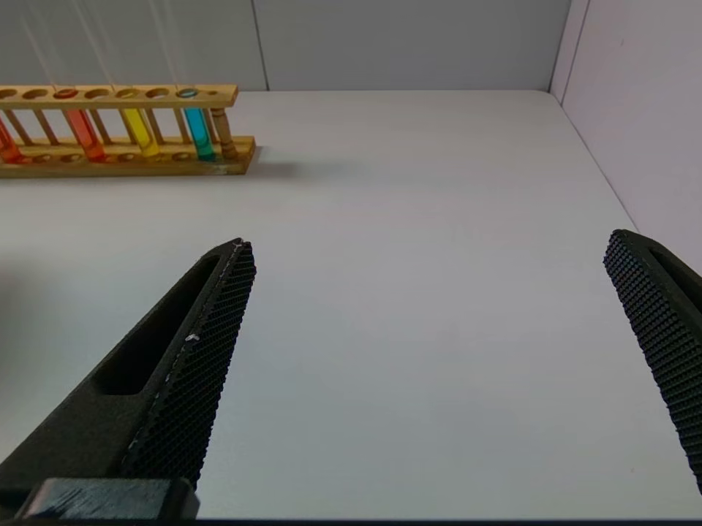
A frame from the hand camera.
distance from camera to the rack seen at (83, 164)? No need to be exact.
Looks like 54 cm.
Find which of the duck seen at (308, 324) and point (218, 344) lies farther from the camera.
I can't tell, because I don't see any duck.
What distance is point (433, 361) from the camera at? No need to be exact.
I'd estimate 32 cm.
